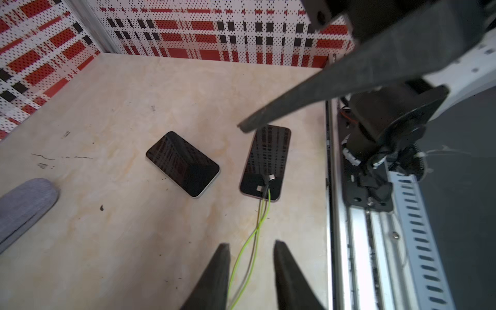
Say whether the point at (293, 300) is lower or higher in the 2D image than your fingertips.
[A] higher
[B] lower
[B]
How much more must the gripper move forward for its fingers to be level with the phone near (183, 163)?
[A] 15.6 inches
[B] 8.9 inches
[B]
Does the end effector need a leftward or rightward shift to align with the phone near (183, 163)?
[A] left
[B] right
[A]
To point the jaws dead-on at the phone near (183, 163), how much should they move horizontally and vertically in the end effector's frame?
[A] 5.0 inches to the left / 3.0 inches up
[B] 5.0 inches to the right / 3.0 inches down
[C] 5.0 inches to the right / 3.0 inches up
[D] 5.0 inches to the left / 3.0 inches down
[D]
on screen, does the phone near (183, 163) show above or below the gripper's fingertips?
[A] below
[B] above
[B]
